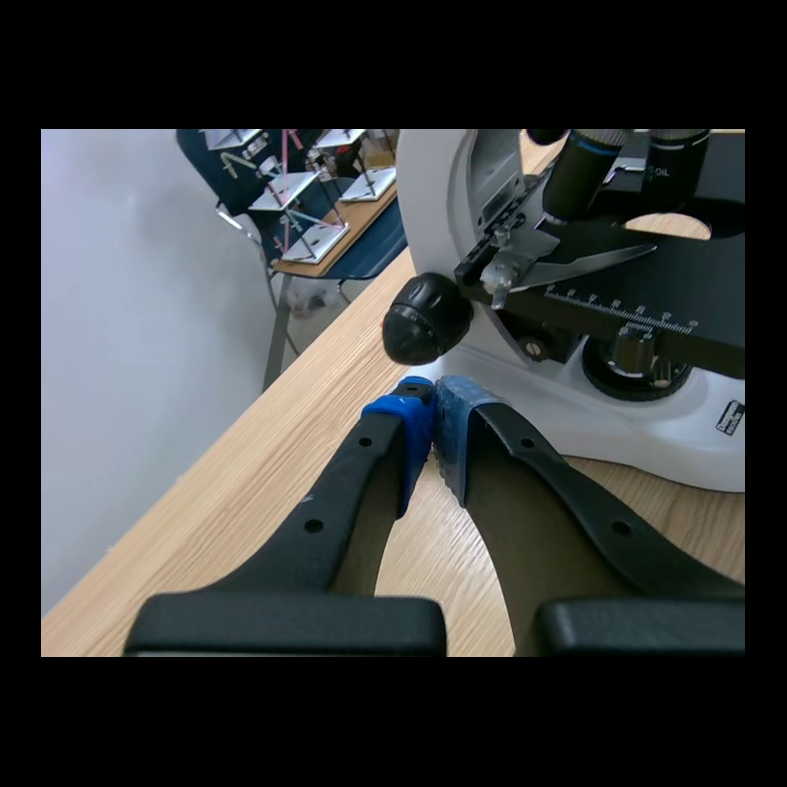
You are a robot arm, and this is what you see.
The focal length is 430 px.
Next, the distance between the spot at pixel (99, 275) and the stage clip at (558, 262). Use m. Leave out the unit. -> 1.180
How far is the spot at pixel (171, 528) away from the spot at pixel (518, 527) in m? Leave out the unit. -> 0.437
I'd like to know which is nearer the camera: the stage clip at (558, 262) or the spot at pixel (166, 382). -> stage clip at (558, 262)
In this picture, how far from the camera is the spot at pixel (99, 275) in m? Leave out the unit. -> 1.040
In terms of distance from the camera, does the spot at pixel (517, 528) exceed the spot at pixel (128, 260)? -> No
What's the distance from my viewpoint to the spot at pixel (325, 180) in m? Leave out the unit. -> 1.378
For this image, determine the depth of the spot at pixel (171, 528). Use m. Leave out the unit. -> 0.433
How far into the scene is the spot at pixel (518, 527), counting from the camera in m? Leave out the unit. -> 0.091
